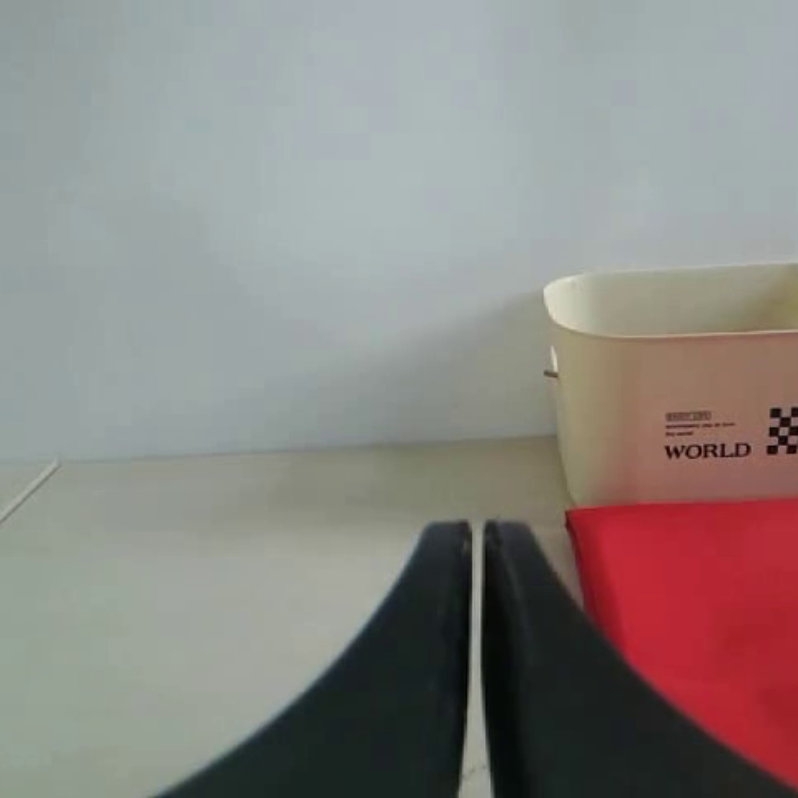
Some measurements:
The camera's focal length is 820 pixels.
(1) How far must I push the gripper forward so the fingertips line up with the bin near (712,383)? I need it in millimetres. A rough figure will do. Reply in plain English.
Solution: The forward distance from the fingertips along the approach axis to the bin near (712,383) is 389 millimeters.
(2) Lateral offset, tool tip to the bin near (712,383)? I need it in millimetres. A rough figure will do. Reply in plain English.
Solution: The side-to-side move that centers the gripper on the bin near (712,383) is 152 millimeters right.
